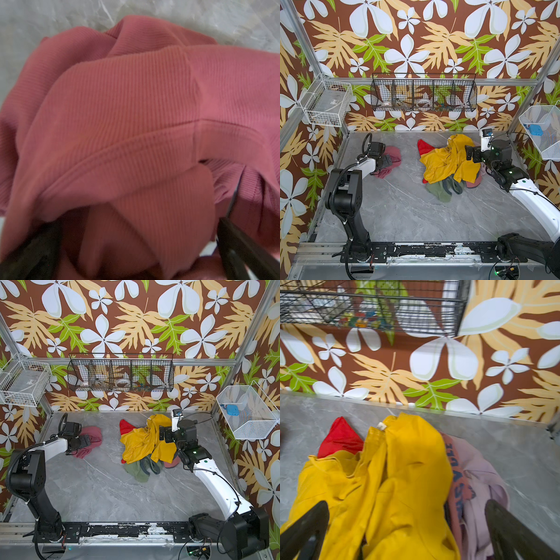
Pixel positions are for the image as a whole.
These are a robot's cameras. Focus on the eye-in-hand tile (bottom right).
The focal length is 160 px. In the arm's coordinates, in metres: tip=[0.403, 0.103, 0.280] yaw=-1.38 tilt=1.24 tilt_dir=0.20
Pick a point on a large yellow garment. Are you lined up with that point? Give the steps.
Large yellow garment: at (388, 486)
Where the gripper would land, going straight down: (406, 544)
Gap right in the picture ≈ -0.026 m
Gap up in the picture ≈ 0.064 m
Picture right, in the arm's axes = (cos(yaw), sin(yaw)) = (cos(-1.38), sin(-1.38)) = (0.190, -0.982)
Picture up, in the arm's axes = (-sin(yaw), cos(yaw)) = (0.982, 0.190)
Move = gap right × picture right + gap up × picture up = -0.026 × (0.190, -0.982) + 0.064 × (0.982, 0.190) = (0.058, 0.038) m
Target = tip + move = (0.403, 0.103) + (0.058, 0.038) = (0.461, 0.141) m
Length of the move = √(0.058² + 0.038²) = 0.069 m
Lined up (within 0.02 m)? 0.069 ≥ 0.02, so no
